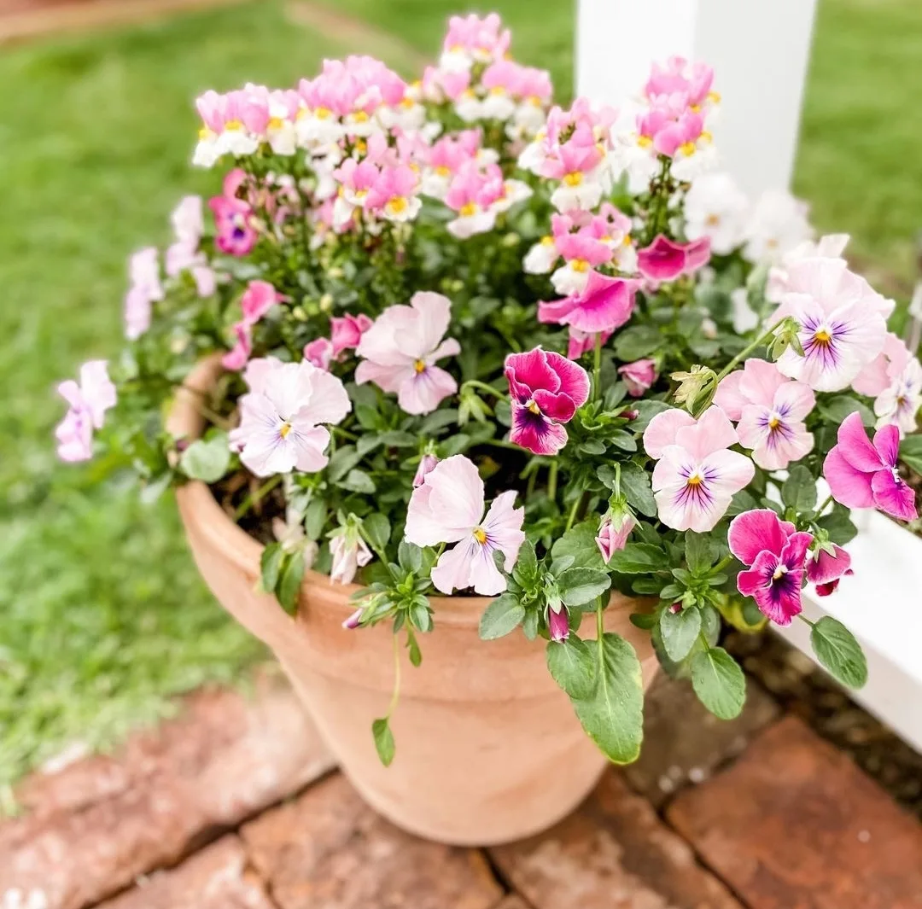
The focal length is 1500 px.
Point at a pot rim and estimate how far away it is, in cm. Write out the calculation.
Position in the image: (251, 545)
Edge pixels: (166, 424), (634, 608)
Size in pixels = sqrt((634 - 166)^2 + (608 - 424)^2) = 503 px
Real size: about 25.4 cm
Depth = focal length * real size / size in pixels = 1500 * 25.4 / 503 = 75.7 cm
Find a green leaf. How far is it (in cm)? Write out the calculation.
Position in the image: (614, 701)
Edge pixels: (611, 633), (615, 762)
Size in pixels = sqrt((615 - 611)^2 + (762 - 633)^2) = 129 px
Real size: about 5.6 cm
Depth = focal length * real size / size in pixels = 1500 * 5.6 / 129 = 65.1 cm
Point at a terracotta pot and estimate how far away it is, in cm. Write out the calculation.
Position in the image: (446, 704)
Edge pixels: (177, 498), (572, 807)
Size in pixels = sqrt((572 - 177)^2 + (807 - 498)^2) = 502 px
Real size: about 26.3 cm
Depth = focal length * real size / size in pixels = 1500 * 26.3 / 502 = 78.6 cm
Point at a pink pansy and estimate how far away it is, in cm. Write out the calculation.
Position in the image: (463, 527)
Edge pixels: (436, 466), (497, 593)
Size in pixels = sqrt((497 - 436)^2 + (593 - 466)^2) = 141 px
Real size: about 6.1 cm
Depth = focal length * real size / size in pixels = 1500 * 6.1 / 141 = 64.9 cm
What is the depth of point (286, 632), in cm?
75.2
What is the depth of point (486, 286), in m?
0.841
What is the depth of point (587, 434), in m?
0.683
